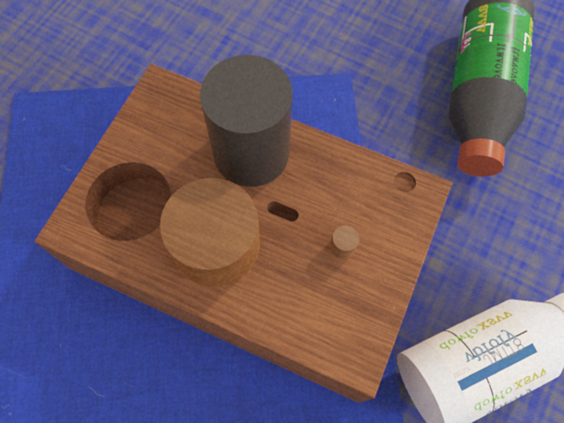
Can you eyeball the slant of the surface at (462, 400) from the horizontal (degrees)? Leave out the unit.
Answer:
27
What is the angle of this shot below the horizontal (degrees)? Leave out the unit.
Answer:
68
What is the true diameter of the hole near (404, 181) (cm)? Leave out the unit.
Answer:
1.4
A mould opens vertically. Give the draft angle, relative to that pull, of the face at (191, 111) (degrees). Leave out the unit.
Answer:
90
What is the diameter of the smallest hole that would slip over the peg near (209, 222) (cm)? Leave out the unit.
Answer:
5.1
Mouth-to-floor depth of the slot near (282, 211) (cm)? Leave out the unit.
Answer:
1.2
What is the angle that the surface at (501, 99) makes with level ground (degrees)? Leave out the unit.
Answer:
25
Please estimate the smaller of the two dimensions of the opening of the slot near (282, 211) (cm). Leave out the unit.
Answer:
0.8
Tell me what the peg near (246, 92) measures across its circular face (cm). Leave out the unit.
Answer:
4.7
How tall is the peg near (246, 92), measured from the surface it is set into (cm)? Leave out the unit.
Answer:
6.5
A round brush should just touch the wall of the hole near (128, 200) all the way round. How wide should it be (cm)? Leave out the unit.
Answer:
5.1
